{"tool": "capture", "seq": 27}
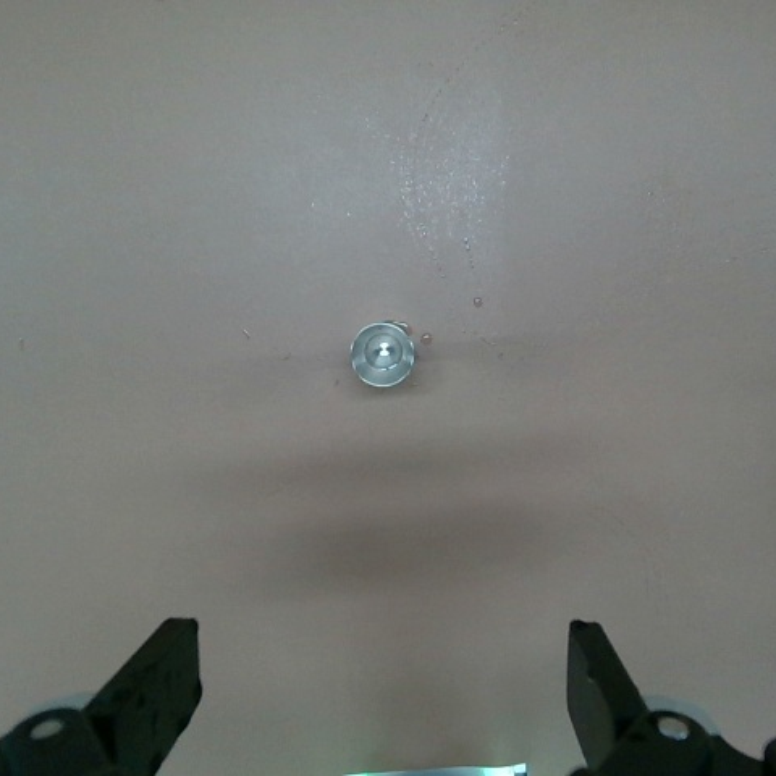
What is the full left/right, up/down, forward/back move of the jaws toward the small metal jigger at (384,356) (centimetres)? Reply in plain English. Travel 2.1 cm to the left, 6.4 cm up and 31.3 cm forward.
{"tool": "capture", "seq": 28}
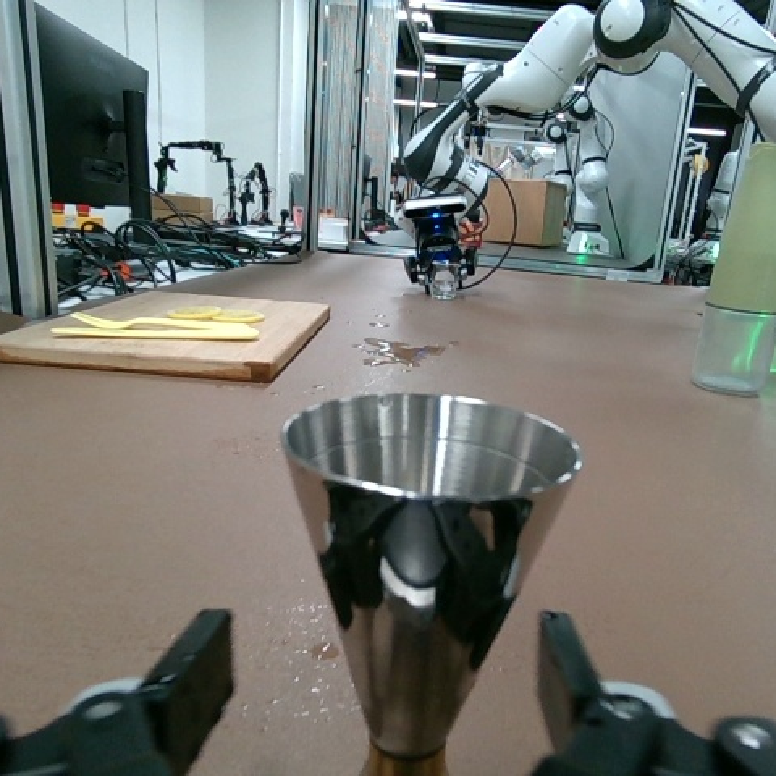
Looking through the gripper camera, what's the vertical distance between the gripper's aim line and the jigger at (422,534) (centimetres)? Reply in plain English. Nudge it 5.1 cm up.
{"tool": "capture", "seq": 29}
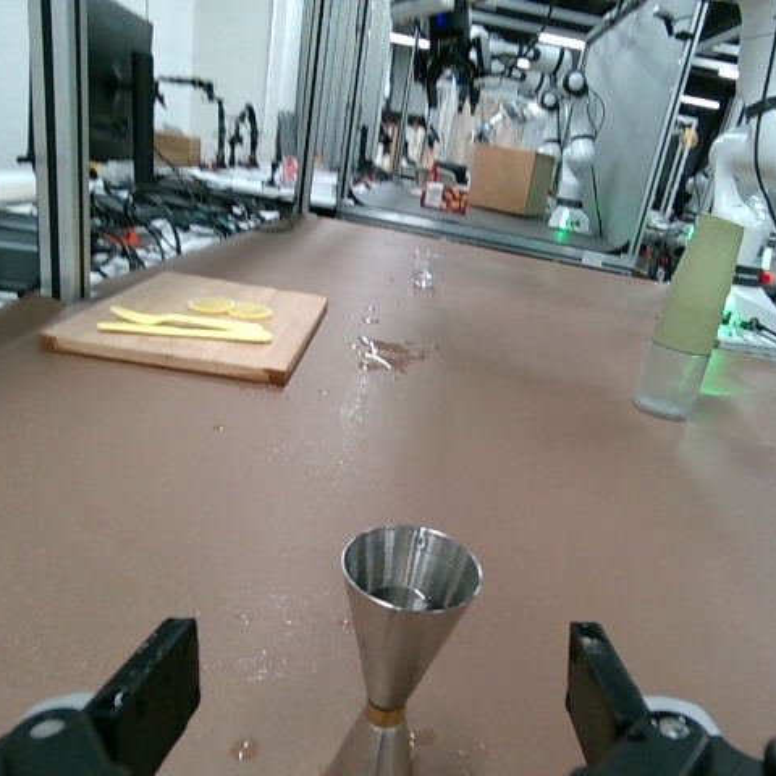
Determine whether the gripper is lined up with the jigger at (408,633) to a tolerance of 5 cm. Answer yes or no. Yes
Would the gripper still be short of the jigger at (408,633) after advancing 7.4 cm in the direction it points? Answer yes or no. No
